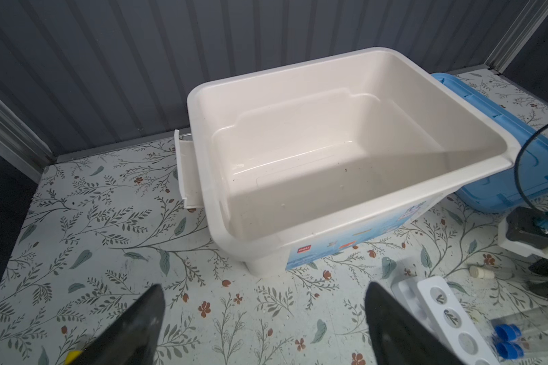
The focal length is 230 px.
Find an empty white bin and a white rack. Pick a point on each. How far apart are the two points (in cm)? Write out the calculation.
Empty white bin: at (289, 79), depth ≈ 34.2 cm
White rack: at (455, 314), depth ≈ 25.6 cm
Gap in the image plane ≈ 33.0 cm
Depth gap = 34.2 − 25.6 = 8.6 cm
Total distance = √(gap in the image plane² + depth gap²) = √(33.0² + 8.6²) = 34.1 cm
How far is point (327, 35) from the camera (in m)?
0.485
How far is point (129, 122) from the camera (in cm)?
50.2
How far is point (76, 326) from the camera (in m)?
0.298
